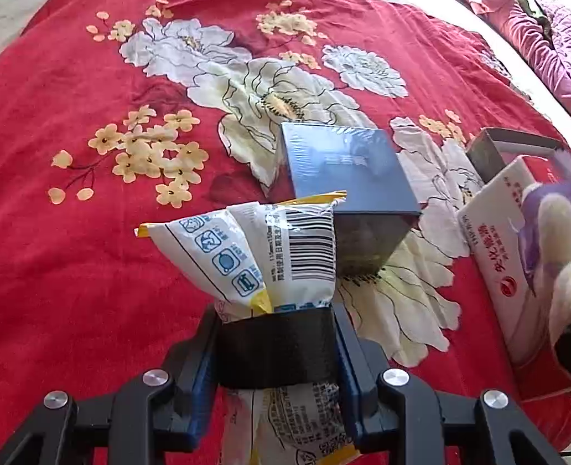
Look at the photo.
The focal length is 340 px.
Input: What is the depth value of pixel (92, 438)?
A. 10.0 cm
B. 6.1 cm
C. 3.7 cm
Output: B
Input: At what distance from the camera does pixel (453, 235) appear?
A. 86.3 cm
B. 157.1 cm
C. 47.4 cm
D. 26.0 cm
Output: D
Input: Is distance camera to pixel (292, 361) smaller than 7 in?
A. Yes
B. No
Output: A
